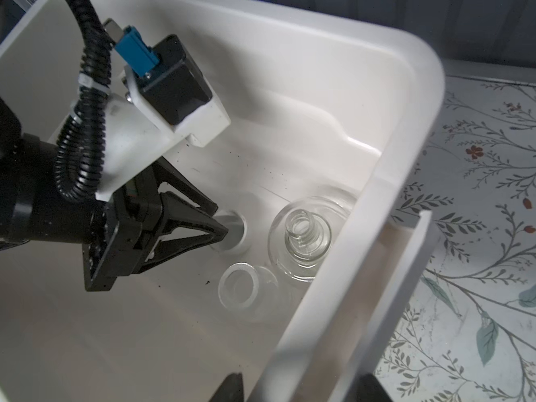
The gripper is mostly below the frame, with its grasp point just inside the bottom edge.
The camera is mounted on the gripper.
Tell me the sideways offset of the white plastic bin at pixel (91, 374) relative to the end effector. Tell me briefly.
Roughly 12.2 cm to the left.

Suppose you drive the end effector forward by 3 cm. Would you still come up short of the white plastic bin? Reply YES or NO.
YES.

